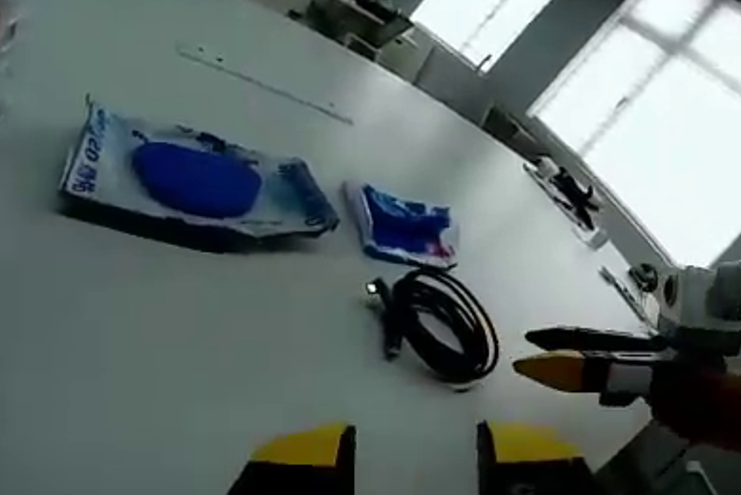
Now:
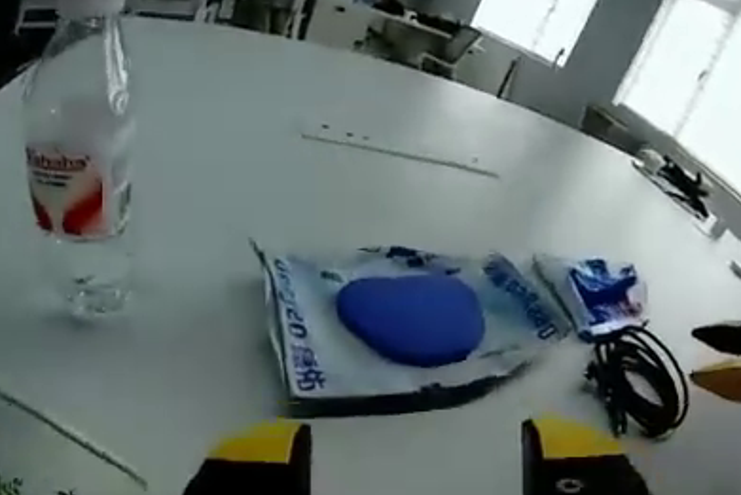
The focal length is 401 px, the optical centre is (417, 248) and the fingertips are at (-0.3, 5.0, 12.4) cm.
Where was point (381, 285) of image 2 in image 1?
[179, 151]
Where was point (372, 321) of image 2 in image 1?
[156, 170]
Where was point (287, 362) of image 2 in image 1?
[72, 170]
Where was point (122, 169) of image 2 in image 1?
[15, 8]
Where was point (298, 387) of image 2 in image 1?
[71, 188]
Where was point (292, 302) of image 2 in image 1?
[97, 136]
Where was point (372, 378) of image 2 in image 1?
[133, 201]
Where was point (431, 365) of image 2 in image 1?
[189, 212]
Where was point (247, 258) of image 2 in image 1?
[85, 114]
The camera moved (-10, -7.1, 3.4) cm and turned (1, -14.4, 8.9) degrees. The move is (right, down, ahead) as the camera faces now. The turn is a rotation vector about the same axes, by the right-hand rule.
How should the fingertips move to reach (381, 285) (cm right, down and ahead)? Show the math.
In image 1: (179, 151)
Lens distortion: too large to triangulate
Depth by eye ≈ 26.9 cm
Right of the camera = (x − centre x) × depth / focal length = (381 − 417) × 26.9 / 401 = -2.4 cm
Down from the camera = (y − centre y) × depth / focal length = (285 − 248) × 26.9 / 401 = 2.5 cm
Offset = (right, down, depth) − fingertips = (-2.4, 2.5, 26.9) − (-0.3, 5.0, 12.4) = (-2.1, -2.5, 14.5) cm
Between the fingers? no
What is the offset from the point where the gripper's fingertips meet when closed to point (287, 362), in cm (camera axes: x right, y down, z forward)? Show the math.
In image 1: (72, 170)
Lens distortion: too large to triangulate
Depth by eye ≈ 18.8 cm
Right of the camera ≈ -6.5 cm
Down from the camera ≈ 5.7 cm
Offset = (right, down, depth) − fingertips = (-6.5, 5.7, 18.8) − (-0.3, 5.0, 12.4) = (-6.2, 0.7, 6.4) cm
Between the fingers? no
